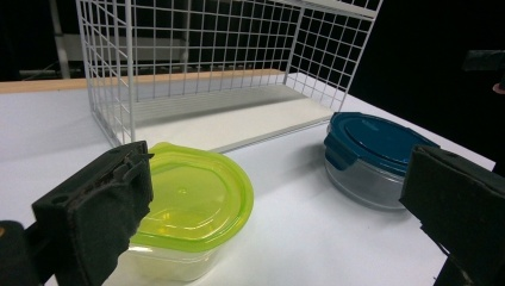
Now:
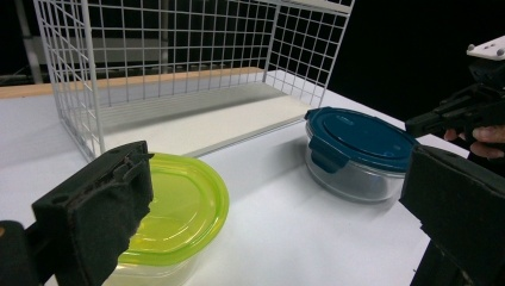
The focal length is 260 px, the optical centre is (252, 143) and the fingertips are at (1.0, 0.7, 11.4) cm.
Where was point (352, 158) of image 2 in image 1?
[373, 162]
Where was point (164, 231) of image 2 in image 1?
[192, 221]
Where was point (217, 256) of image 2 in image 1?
[238, 250]
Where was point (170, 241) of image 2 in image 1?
[198, 230]
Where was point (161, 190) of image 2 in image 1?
[188, 182]
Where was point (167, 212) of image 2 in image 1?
[193, 204]
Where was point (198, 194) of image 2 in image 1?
[223, 188]
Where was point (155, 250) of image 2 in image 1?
[183, 238]
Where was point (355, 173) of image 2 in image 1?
[376, 179]
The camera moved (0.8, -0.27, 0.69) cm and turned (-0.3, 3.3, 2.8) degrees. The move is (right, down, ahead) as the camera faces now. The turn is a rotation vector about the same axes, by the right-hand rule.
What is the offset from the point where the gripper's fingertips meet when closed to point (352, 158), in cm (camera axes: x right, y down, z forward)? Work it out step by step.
Match in image 1: (373, 162)
Lens distortion: small
Corrected for the turn = (373, 162) rotated by (0.3, -3.3, -2.8) degrees = (356, 155)
Shift in x = 356 − 352 = 4 px, too small to triangulate
Depth by eye ≈ 26.9 cm
Right of the camera = (x − centre x) × depth ÷ focal length = (352 − 252) × 26.9 ÷ 260 = 10.3 cm
Down from the camera = (y − centre y) × depth ÷ focal length = (158 − 143) × 26.9 ÷ 260 = 1.6 cm
From the fingertips = (right, down, depth) − fingertips = (10.3, 1.6, 26.9) − (1.0, 0.7, 11.4) = (9.3, 0.9, 15.5) cm
Between the fingers? no
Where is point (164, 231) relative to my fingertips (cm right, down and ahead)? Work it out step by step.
Match in image 1: (192, 221)
Lens distortion: small
Corrected for the turn = (192, 221) rotated by (0.3, -3.3, -2.8) degrees = (180, 224)
Shift in x = 180 − 164 = 16 px
Pixels from centre = 180 − 252 = -72 px
Depth = (focal length × move right − pixels from centre × move ahead) ÷ shift = (260 × 0.8 − (-72) × 0.69) ÷ 16 = (208 − (-49.68)) ÷ 16 = 257.68 ÷ 16 = 16.1 cm
Right of the camera = (x − centre x) × depth ÷ focal length = (164 − 252) × 16.1 ÷ 260 = -5.4 cm
Down from the camera = (y − centre y) × depth ÷ focal length = (231 − 143) × 16.1 ÷ 260 = 5.4 cm
From the fingertips = (right, down, depth) − fingertips = (-5.4, 5.4, 16.1) − (1.0, 0.7, 11.4) = (-6.4, 4.7, 4.7) cm
Between the fingers? no
